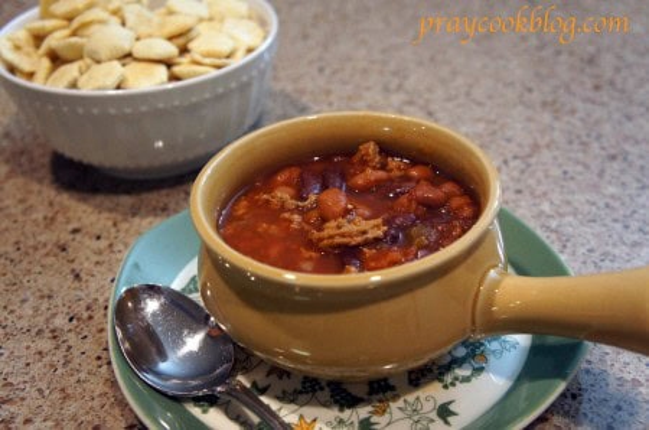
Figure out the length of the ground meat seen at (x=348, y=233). About 31 mm
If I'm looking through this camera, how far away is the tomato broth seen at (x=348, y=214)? About 439 mm
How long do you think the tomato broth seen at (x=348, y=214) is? About 108 mm
